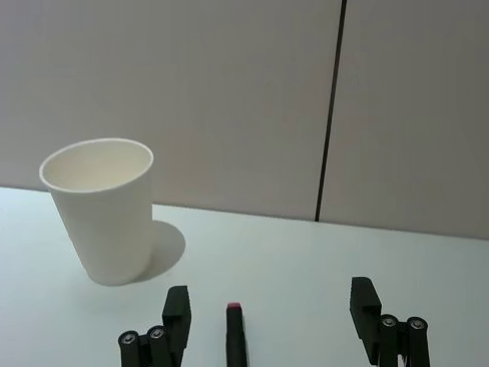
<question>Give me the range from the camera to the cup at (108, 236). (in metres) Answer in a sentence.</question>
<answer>The estimated depth of the cup at (108, 236) from the camera is 0.321 metres.</answer>
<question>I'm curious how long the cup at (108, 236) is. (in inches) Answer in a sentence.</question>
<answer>A ruler laid along the cup at (108, 236) would read about 5.0 inches.</answer>
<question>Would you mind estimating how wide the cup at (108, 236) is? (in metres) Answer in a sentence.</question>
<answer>The true width of the cup at (108, 236) is 0.071 metres.</answer>
